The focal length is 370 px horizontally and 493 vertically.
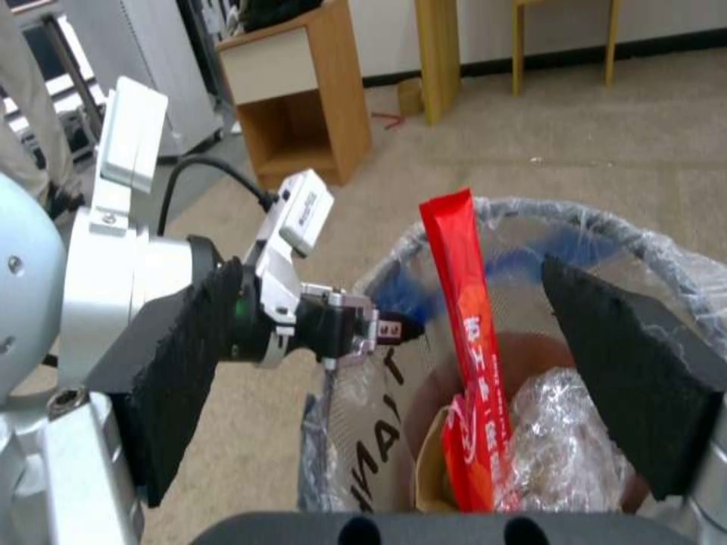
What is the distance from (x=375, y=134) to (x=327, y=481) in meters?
1.553

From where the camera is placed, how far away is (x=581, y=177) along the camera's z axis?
1038 millimetres

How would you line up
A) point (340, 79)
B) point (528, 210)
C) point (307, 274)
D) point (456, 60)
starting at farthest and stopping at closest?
point (456, 60) > point (340, 79) > point (307, 274) > point (528, 210)

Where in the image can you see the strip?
[470, 325]

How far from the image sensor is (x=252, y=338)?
0.746ft

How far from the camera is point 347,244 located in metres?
1.111

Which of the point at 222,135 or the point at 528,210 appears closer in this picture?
the point at 528,210

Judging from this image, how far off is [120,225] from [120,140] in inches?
1.31

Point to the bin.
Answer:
[681, 272]

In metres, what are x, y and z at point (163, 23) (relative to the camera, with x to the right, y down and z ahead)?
(-1.108, -1.034, 2.004)

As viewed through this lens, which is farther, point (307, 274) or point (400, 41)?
point (400, 41)

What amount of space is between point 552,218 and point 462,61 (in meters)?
1.828

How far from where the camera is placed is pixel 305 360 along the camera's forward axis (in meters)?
0.847

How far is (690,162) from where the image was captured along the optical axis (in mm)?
960

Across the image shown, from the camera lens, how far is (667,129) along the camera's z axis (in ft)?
3.588

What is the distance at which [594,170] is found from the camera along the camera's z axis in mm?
1043

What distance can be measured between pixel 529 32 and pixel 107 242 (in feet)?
6.261

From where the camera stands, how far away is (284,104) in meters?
1.638

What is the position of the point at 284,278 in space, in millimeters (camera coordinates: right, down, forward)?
(-51, 2, 233)
